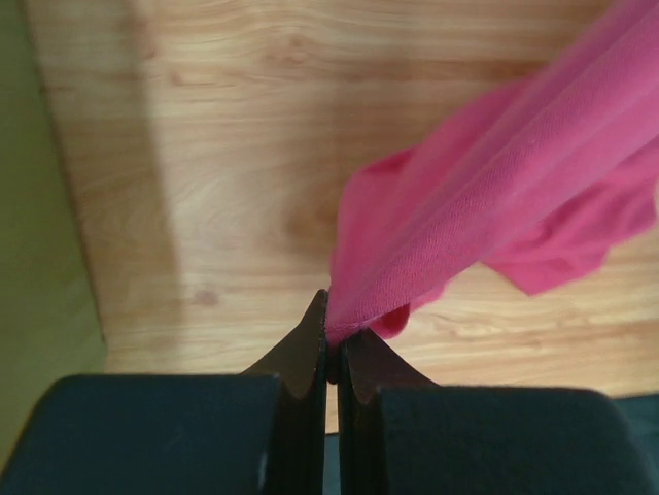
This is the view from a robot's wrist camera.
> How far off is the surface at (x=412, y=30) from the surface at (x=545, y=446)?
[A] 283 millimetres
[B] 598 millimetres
[A] 283 millimetres
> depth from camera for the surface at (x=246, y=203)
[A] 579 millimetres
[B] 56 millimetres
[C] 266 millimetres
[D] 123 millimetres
[C] 266 millimetres
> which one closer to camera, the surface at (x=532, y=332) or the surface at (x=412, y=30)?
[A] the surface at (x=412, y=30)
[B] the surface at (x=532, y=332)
[A] the surface at (x=412, y=30)
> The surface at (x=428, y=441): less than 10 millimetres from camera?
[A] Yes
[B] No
[B] No
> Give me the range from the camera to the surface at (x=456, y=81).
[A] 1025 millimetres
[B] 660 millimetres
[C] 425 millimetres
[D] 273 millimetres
[D] 273 millimetres
